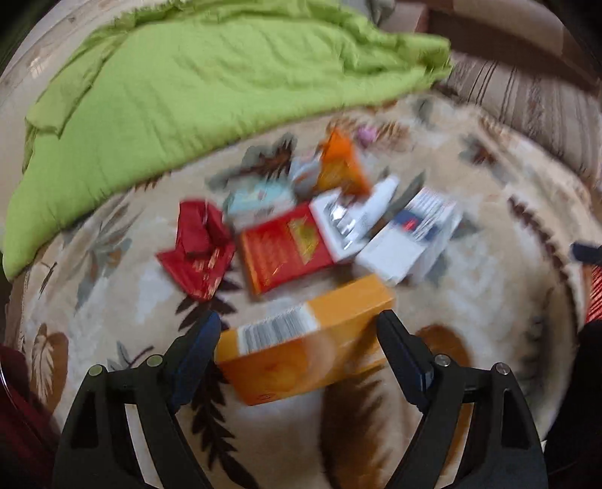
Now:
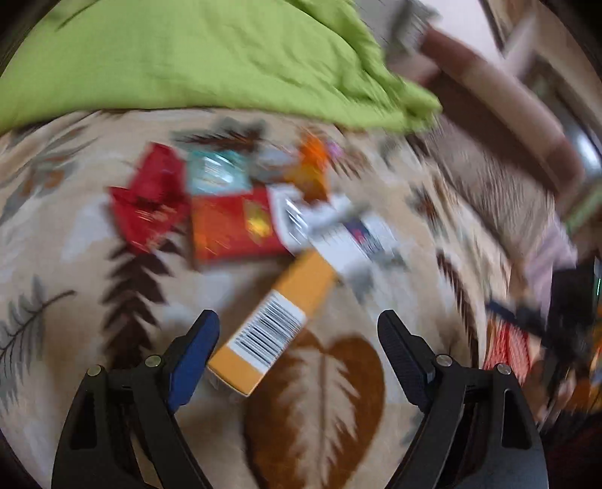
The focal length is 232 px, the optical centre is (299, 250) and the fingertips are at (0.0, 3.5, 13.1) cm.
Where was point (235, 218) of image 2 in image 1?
[283, 242]
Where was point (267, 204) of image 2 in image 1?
[312, 216]
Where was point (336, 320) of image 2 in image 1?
[412, 314]
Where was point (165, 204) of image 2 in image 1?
[213, 249]
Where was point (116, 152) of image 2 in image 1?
[159, 218]
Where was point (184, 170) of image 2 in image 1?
[226, 211]
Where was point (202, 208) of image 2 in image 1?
[248, 243]
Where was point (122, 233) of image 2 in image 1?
[181, 287]
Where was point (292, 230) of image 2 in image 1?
[343, 233]
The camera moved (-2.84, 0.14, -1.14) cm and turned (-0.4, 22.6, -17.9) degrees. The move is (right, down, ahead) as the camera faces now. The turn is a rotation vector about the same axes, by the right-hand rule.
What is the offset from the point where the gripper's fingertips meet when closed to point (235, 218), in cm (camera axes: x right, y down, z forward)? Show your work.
In image 1: (283, 242)
Lens distortion: small
With the camera's turn undone = (283, 242) rotated by (0.4, -22.6, 17.9) degrees = (189, 219)
Parallax in x = 189 - 235 = -46 px
Pixels from centre = 189 - 299 = -110 px
Depth = (focal length * move right - pixels from centre * move ahead) / parallax = (232 * (-2.84) - (-110) * (-1.14)) / (-46) = (-658.88 - 125.4) / (-46) = -784.28 / (-46) = 17.0 cm
Right of the camera = (x - centre x) * depth / focal length = (235 - 299) * 17.0 / 232 = -4.7 cm
Down from the camera = (y - centre y) * depth / focal length = (218 - 250) * 17.0 / 232 = -2.3 cm
Offset = (right, down, depth) - fingertips = (-4.7, -2.3, 17.0) - (0.0, 3.5, 13.1) = (-4.7, -5.8, 3.9) cm
If I closed now, would that point be between the fingertips? no
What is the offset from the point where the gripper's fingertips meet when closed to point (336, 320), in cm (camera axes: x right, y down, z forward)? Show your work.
In image 1: (412, 314)
Lens distortion: too large to triangulate
Estimated depth ≈ 17.9 cm
Right of the camera ≈ 3.0 cm
Down from the camera ≈ 5.6 cm
Offset = (right, down, depth) - fingertips = (3.0, 5.6, 17.9) - (0.0, 3.5, 13.1) = (3.0, 2.1, 4.8) cm
If I closed now, would that point be between the fingertips? no
